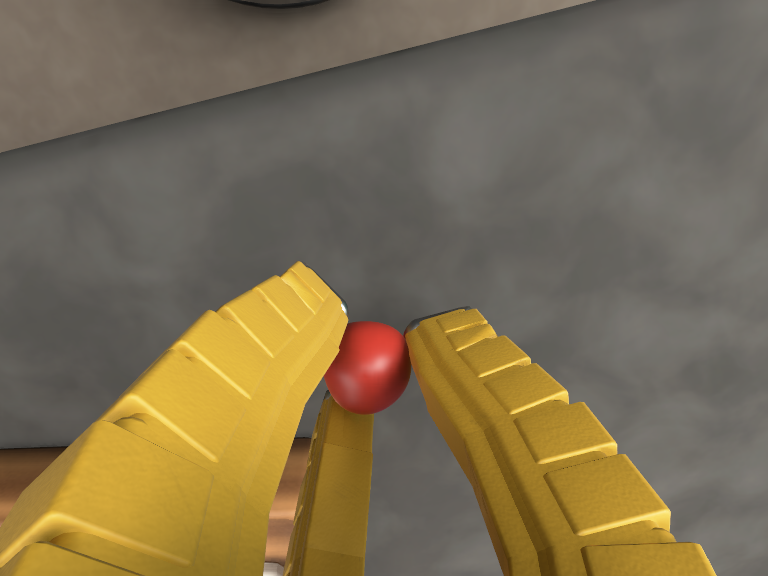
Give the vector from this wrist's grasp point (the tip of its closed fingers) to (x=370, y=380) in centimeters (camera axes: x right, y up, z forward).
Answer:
(0.2, -0.4, -1.6)

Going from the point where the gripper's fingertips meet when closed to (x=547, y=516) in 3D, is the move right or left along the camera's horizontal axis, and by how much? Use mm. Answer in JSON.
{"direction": "right", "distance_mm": 30}

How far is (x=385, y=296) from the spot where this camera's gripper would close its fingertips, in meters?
0.087

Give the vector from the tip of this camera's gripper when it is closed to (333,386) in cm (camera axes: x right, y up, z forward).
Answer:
(-0.8, -0.6, -1.1)

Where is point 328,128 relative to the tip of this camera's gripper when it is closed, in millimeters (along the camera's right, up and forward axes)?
(-17, 84, 53)

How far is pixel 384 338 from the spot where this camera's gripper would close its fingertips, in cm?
1.4

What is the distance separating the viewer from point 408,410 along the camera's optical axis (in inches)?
9.79

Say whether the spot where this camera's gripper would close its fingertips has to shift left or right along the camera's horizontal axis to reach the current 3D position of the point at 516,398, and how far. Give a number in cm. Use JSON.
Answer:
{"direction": "right", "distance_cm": 3.2}

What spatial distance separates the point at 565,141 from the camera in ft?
0.628

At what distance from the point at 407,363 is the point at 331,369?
0.067 feet

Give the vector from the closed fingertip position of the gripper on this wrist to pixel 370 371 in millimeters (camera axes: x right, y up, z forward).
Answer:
(2, -1, -16)

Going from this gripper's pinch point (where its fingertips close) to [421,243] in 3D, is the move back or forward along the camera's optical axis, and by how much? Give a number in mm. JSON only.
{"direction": "forward", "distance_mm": 75}

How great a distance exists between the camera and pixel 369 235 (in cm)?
20.7

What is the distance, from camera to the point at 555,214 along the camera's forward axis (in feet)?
0.671

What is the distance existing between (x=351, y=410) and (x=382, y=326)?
24 mm

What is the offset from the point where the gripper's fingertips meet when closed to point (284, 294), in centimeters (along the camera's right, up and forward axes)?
(-1.6, 1.8, -3.3)

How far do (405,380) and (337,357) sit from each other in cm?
2.0

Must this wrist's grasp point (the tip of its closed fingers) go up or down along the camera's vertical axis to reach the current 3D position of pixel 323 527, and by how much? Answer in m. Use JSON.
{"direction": "down", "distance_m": 0.034}

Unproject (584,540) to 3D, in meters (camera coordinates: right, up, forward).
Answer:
(0.028, -0.035, 0.065)

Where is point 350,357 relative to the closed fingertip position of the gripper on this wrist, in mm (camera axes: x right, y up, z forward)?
(-3, 2, -15)
